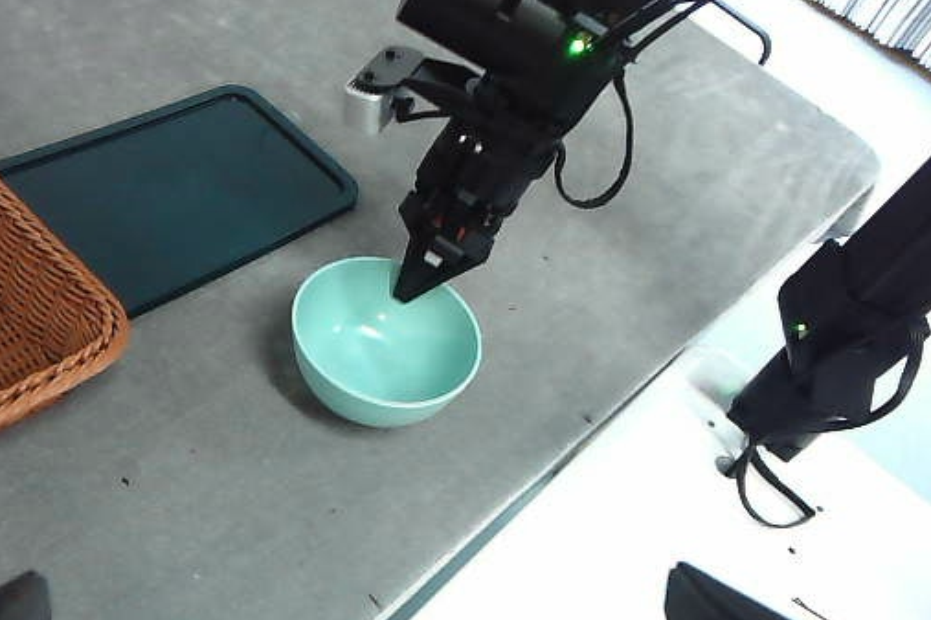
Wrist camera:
(1) To back off from the basket at column 35, row 261, should the gripper slide right or left?
Solution: right
(2) Would the gripper's fingertips be short of the basket at column 35, row 261 after a 18 cm push forward? (yes/no)
Solution: yes
